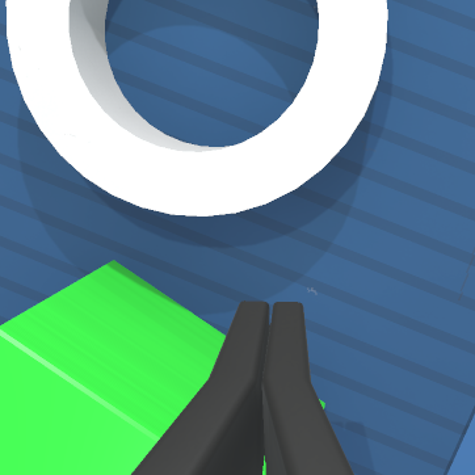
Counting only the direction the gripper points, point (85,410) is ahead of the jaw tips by 22mm.
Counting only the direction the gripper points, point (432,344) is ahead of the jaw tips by 77mm.
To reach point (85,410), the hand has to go left.
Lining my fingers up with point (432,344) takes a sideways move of 46mm to the right.
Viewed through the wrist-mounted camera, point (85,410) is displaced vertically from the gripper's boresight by 40mm down.
